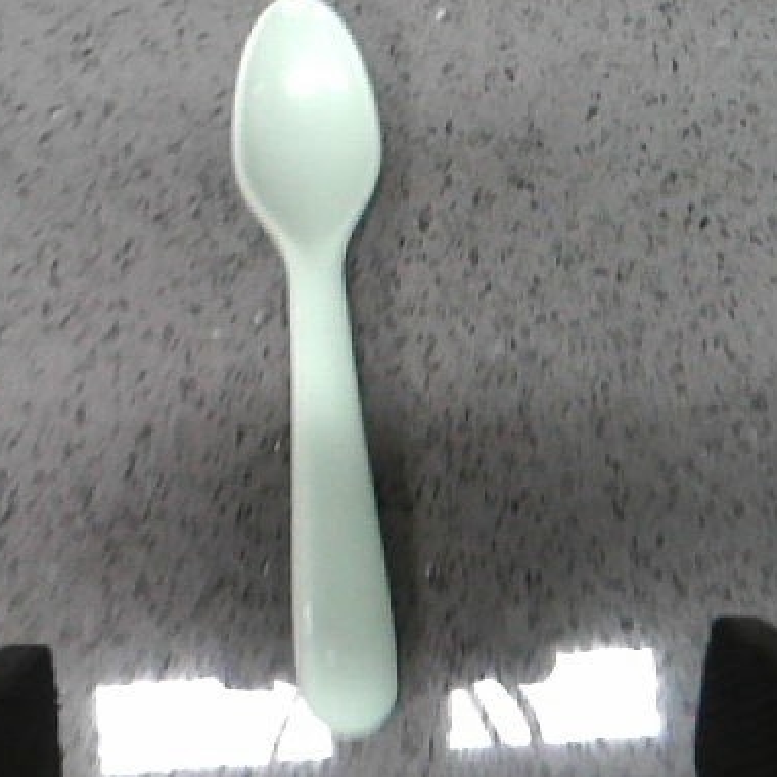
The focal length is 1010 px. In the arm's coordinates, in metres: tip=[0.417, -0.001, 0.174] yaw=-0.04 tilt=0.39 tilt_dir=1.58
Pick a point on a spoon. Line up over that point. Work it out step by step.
Spoon: at (326, 467)
Spot straight below the gripper: (372, 585)
Error right in the image ≈ -0.011 m
Error up in the image ≈ 0.026 m
Image right, in the arm's axes = (cos(yaw), sin(yaw)) = (cos(-0.04), sin(-0.04)) = (0.999, -0.040)
Image up, in the arm's axes = (-sin(yaw), cos(yaw)) = (0.040, 0.999)
Move = error right × image right + error up × image up = -0.011 × (0.999, -0.040) + 0.026 × (0.040, 0.999) = (-0.010, 0.026) m
Goal = tip + move = (0.417, -0.001) + (-0.010, 0.026) = (0.407, 0.025) m
Length of the move = √((-0.010)² + 0.026²) = 0.028 m
Already lined up (within 0.02 m)? 0.028 ≥ 0.02, so no
